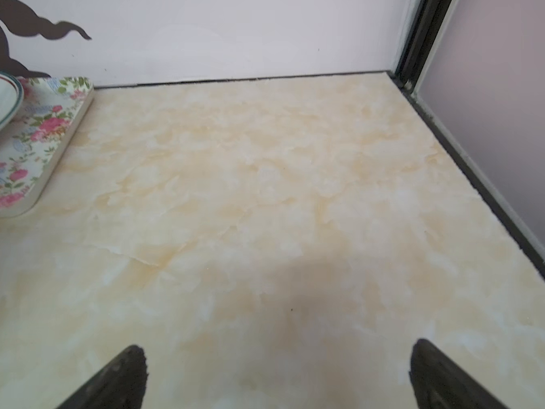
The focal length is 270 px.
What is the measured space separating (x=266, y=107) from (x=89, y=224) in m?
0.243

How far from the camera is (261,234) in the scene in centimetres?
25.0

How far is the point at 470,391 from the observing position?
68mm

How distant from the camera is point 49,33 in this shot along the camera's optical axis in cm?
38.2

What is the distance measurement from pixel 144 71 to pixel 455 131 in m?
0.481

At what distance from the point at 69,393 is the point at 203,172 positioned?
19.5cm

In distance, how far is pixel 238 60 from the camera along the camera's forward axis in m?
0.441

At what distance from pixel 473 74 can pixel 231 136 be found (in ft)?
1.091

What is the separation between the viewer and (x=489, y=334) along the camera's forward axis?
7.85 inches

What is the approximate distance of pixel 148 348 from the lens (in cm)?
19.2

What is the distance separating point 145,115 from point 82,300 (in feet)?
0.741

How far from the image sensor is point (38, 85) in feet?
1.221

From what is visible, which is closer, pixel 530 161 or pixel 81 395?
pixel 81 395

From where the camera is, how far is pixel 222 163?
30.3cm

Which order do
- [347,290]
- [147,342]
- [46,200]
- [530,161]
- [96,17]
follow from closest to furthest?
[147,342], [347,290], [46,200], [530,161], [96,17]

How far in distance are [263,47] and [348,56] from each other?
0.147 meters

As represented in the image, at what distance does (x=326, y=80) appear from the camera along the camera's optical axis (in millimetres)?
416

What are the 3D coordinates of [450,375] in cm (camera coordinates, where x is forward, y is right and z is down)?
(7.4, 4.9, 4.4)

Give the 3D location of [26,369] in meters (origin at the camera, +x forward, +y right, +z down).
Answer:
(0.183, -0.162, 0.102)

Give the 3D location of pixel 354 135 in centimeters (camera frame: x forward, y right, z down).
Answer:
(33.6, 10.2, -8.0)

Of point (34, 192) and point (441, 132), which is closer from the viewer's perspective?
point (34, 192)

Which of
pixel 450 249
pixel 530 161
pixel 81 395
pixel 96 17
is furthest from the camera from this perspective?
pixel 96 17
